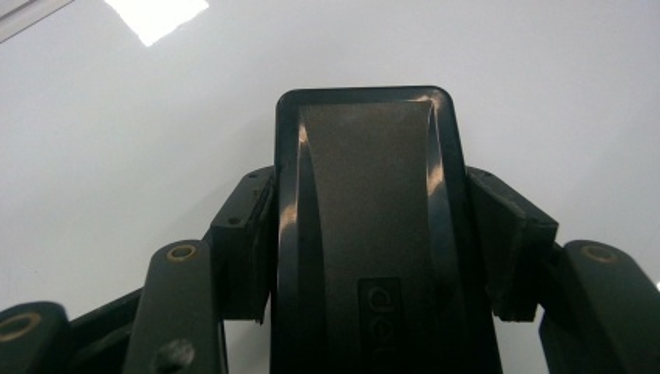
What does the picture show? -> A black gripper holds a black rectangular object with rounded corners, which looks like a board eraser, against a glossy white surface.
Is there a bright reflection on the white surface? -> Yes
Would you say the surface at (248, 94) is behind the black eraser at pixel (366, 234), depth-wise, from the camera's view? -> yes
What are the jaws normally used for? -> They are used for gripping and holding objects.
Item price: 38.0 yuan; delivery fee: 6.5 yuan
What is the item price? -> The item price is 38.0 yuan.
